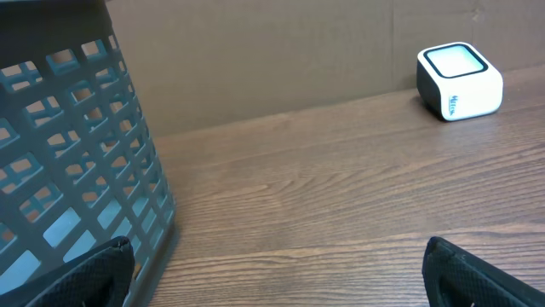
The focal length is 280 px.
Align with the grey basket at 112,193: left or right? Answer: Left
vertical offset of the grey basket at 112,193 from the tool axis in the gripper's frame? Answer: 6.6 cm down
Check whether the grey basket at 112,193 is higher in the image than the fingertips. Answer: Yes
